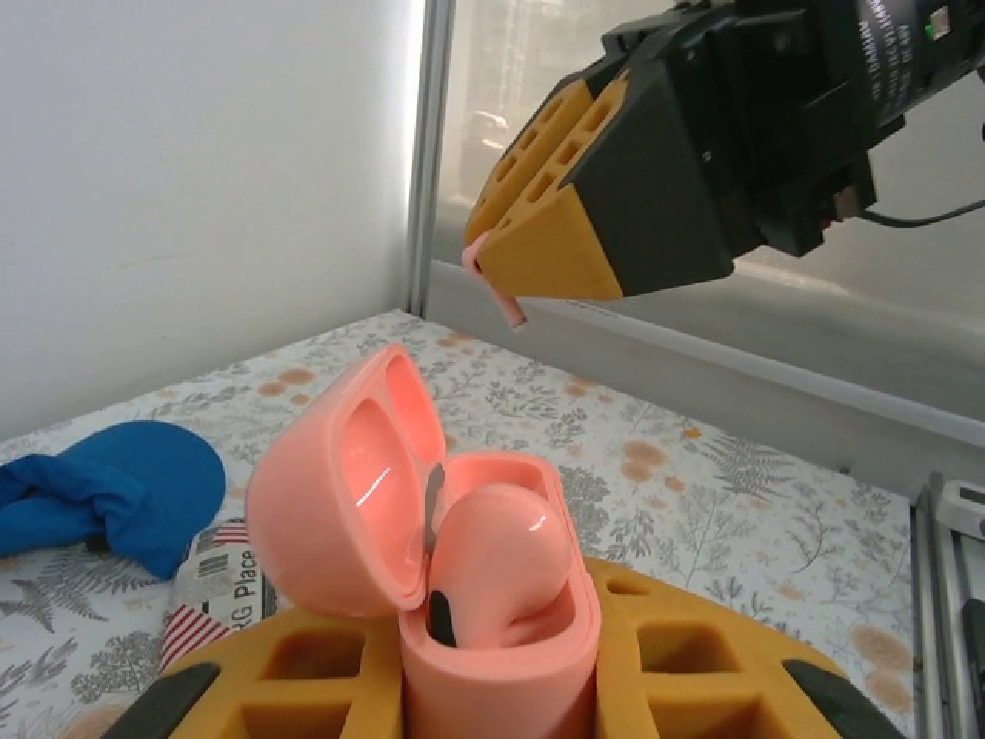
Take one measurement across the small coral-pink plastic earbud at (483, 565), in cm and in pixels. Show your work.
True size ~ 1.4 cm
Edge pixels: (433, 554), (563, 583)
Size in pixels = sqrt((563 - 433)**2 + (583 - 554)**2) = 133 px
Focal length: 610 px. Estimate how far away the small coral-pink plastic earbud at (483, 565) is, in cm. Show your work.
Distance = focal length * true size / size in pixels = 610 * 1.4 / 133 = 6.4 cm
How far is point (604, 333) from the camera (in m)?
0.885
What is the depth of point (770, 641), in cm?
7.0
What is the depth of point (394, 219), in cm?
92.4
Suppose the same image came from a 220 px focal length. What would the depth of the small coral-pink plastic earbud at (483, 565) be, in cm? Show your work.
Distance = focal length * true size / size in pixels = 220 * 1.4 / 133 = 2.3 cm
